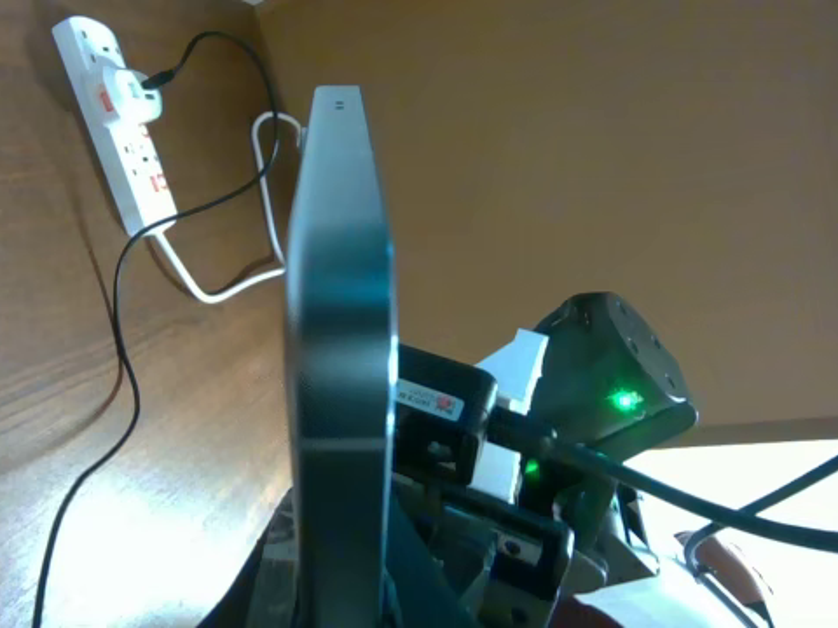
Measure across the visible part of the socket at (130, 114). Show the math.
Actual size ~ 7.0 cm
Endpoints: (89, 130), (160, 104)
Size in the image = sqrt((160 - 89)**2 + (130 - 104)**2) = 76 px
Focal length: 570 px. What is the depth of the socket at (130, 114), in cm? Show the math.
Distance = focal length * actual size / size in the image = 570 * 7.0 / 76 = 52.5 cm
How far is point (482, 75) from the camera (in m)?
0.84
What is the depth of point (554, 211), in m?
0.84
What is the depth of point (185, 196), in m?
0.66
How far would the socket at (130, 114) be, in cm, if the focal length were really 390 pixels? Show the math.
Distance = focal length * actual size / size in the image = 390 * 7.0 / 76 = 35.9 cm
